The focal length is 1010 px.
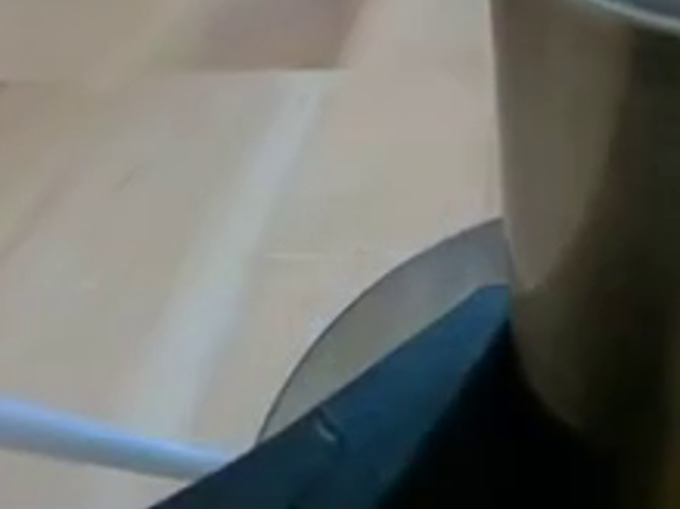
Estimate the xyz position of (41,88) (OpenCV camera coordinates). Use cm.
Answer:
(-6.4, -3.8, 24.3)

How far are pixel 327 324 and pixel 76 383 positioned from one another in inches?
1.45

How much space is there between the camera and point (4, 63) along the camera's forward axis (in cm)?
25.6

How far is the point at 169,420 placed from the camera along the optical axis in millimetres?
156

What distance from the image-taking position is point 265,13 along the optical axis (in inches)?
10.13

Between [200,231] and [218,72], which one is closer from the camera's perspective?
[200,231]

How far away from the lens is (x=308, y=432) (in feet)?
0.250

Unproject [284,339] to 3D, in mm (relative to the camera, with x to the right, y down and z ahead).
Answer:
(-8, 13, 165)

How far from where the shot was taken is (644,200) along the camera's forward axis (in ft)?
0.208

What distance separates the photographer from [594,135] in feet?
0.208

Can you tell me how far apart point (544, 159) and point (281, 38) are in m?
0.184

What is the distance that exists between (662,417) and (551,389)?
0.011 m

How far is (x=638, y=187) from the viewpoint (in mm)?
63

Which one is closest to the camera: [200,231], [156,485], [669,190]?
[669,190]

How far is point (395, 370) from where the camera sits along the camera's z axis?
86mm

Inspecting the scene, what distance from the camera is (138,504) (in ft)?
0.477

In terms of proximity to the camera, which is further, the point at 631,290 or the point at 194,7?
the point at 194,7

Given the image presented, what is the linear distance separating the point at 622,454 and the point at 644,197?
26mm

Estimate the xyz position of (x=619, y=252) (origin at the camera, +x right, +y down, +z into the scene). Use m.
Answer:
(0.019, 0.000, 0.068)

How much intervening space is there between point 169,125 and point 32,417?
8.2 cm

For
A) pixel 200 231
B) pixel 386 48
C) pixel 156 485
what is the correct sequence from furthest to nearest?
pixel 386 48, pixel 200 231, pixel 156 485

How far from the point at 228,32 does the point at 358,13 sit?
0.103ft

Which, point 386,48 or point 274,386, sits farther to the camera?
point 386,48
